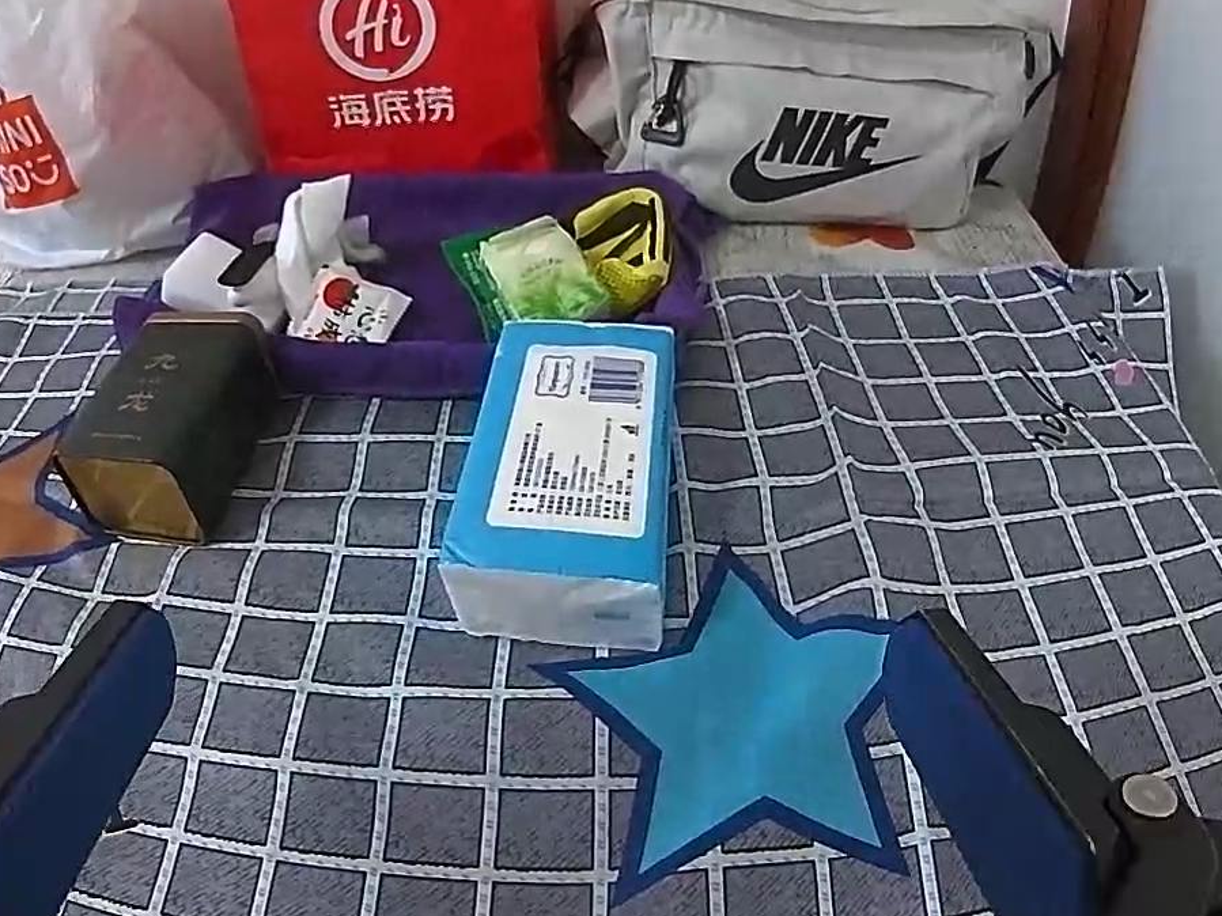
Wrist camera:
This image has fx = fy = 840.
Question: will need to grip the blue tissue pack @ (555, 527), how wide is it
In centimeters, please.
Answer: Roughly 8.9 cm.

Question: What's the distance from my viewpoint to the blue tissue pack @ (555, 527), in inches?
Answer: It's 13.1 in away.

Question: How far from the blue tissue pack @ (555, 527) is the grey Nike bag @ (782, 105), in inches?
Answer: About 14.6 in apart.

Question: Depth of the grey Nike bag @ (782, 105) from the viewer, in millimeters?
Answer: The depth is 550 mm.

